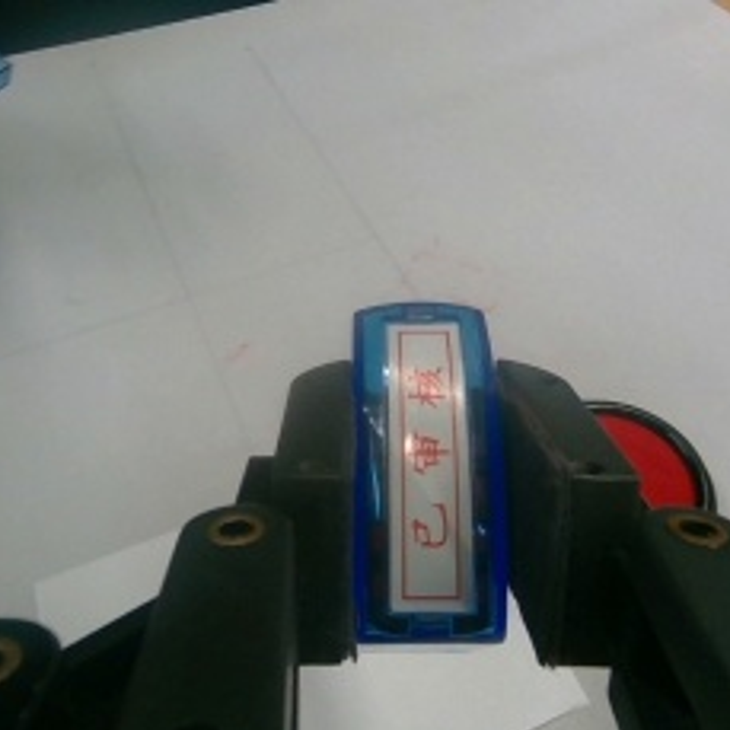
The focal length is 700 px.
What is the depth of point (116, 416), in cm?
27.2
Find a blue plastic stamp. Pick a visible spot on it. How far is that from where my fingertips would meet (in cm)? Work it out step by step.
Where the fingertips would meet: pixel (417, 422), depth ≈ 11.2 cm
Blue plastic stamp: pixel (431, 578), depth ≈ 8.2 cm
Ahead = object depth - fingertip depth = 8.2 - 11.2 = -3.0 cm
Right of the fingertips ≈ -0.1 cm
Down from the fingertips ≈ 1.7 cm
Distance = sqrt(ahead^2 + right^2 + down^2) = sqrt((-3.0)^2 + (-0.1)^2 + 1.7^2) = 3.4 cm
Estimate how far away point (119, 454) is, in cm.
26.2
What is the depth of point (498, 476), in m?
0.088
